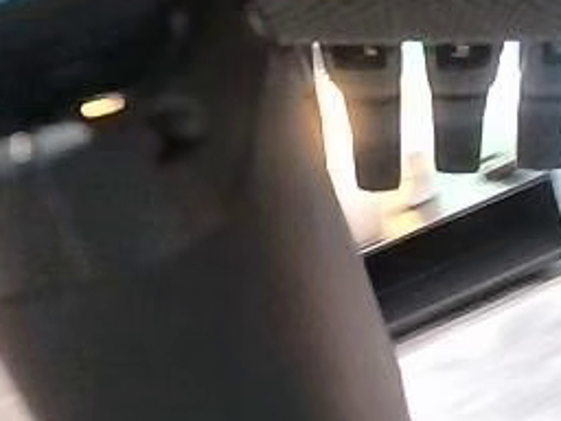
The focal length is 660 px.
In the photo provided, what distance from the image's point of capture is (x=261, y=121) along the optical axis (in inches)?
2.56

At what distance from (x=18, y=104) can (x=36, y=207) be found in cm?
1.1

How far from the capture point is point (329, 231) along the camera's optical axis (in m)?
0.075

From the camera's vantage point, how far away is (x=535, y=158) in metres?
0.138

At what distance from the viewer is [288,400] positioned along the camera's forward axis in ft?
0.231

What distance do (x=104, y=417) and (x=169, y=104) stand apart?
3.1 cm

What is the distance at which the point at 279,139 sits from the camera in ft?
0.219

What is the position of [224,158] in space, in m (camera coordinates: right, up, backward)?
(-0.005, 0.005, -0.062)

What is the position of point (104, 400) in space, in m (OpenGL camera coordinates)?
(-0.016, -0.018, -0.066)

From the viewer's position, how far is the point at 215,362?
0.066 metres

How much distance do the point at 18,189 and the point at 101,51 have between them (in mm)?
13

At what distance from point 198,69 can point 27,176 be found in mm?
16

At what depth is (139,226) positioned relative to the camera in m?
0.060

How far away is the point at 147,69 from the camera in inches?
2.34

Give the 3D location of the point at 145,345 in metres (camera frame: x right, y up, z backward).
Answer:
(-0.012, -0.013, -0.064)

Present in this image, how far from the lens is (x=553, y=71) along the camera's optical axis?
0.379 feet
